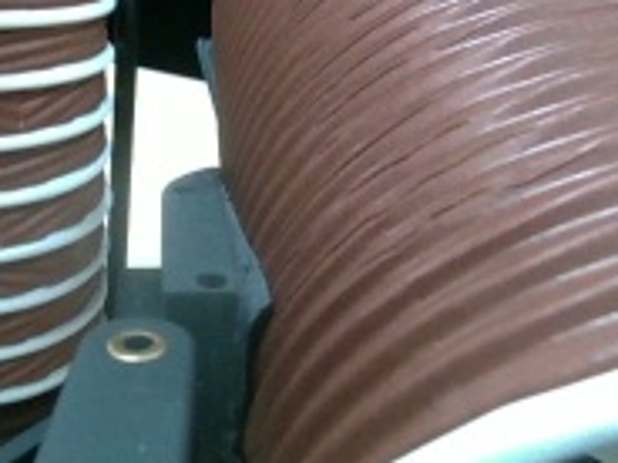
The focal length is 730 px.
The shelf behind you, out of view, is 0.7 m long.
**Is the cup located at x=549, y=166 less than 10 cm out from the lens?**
Yep.

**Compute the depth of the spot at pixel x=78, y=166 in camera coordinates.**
Around 18.1 cm.

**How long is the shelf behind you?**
The shelf is 0.7 m long.

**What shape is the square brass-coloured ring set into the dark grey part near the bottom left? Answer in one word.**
Round

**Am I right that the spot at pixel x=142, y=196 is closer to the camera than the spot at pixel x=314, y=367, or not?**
Nope.

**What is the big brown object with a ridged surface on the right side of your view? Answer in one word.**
Cup

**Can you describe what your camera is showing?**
A large brown ripple-textured cup fills the right side beside dark grey gripper parts, with a stack of brown cups with white rims on the left.

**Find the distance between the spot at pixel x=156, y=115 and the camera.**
Around 48.1 cm.

